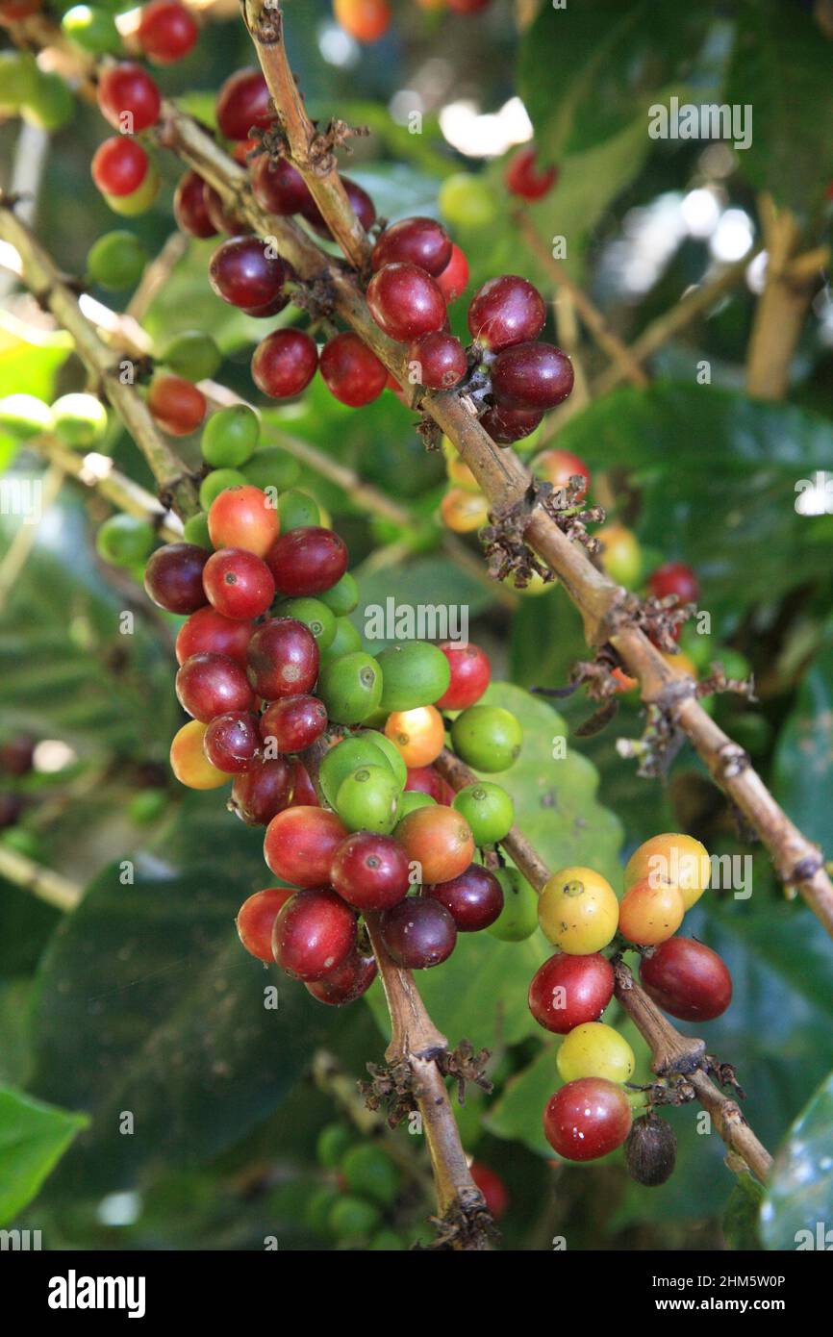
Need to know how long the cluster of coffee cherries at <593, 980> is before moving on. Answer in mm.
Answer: 54
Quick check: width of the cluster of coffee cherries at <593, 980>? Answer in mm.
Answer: 31
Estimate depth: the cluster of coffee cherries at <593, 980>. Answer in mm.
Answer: 292
